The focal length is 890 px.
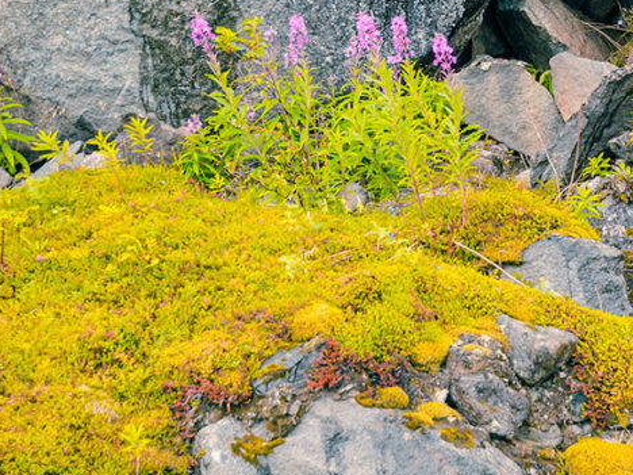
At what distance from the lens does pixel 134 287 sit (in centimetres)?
606

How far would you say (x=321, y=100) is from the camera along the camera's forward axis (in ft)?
27.2

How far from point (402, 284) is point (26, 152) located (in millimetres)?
4780

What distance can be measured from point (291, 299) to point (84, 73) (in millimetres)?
4078

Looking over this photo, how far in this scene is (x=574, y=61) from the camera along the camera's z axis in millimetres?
8756

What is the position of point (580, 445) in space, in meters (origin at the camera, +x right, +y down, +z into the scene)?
(1.46, 1.15, 4.91)

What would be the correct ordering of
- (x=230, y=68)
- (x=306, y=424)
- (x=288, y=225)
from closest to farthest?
(x=306, y=424) < (x=288, y=225) < (x=230, y=68)

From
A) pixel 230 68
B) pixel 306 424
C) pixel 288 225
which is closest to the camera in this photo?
pixel 306 424

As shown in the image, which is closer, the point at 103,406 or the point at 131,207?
the point at 103,406

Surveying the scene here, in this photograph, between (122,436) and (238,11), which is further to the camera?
(238,11)

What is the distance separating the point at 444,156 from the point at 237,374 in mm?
2897

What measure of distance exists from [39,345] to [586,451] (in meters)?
3.23

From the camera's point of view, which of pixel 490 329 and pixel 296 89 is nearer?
pixel 490 329

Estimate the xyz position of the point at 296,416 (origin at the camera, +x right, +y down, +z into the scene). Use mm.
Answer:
(-96, 958, 4957)

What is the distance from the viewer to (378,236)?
20.9 ft

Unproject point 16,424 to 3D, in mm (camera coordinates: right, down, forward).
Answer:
(-1574, 977, 5018)

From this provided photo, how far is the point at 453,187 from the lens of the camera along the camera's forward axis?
7.24m

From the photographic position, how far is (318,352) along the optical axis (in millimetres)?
5172

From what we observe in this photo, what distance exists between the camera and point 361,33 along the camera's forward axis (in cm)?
697

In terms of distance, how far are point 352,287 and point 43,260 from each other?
7.21 feet

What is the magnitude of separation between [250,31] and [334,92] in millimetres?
970

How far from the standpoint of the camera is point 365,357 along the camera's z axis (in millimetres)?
5100

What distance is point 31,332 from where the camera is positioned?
18.6ft
